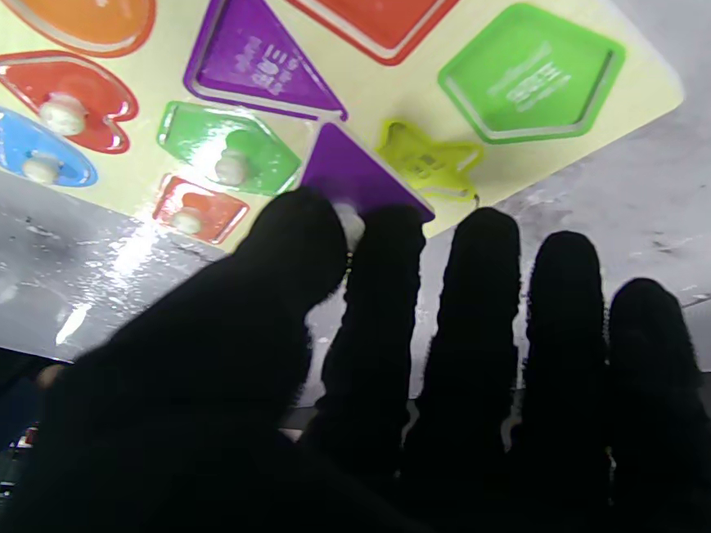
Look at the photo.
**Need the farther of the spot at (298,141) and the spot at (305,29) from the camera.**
The spot at (298,141).

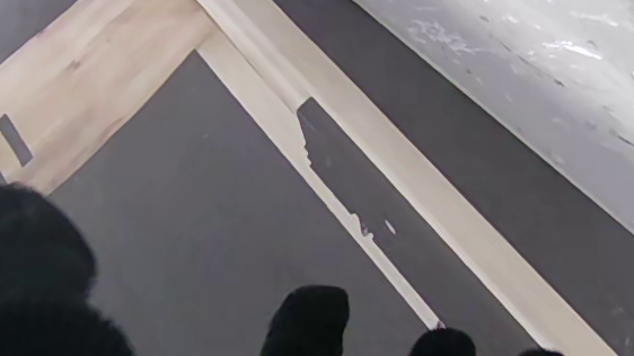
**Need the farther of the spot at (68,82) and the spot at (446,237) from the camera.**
The spot at (68,82).

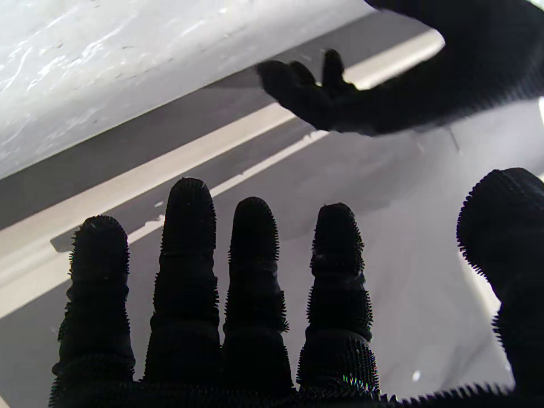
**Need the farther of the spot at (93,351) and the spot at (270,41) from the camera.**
The spot at (270,41).

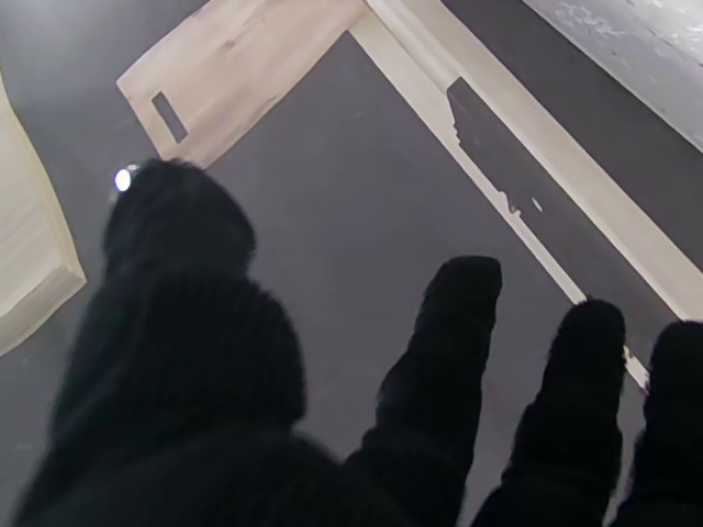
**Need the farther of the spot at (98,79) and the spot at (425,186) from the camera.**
The spot at (98,79).

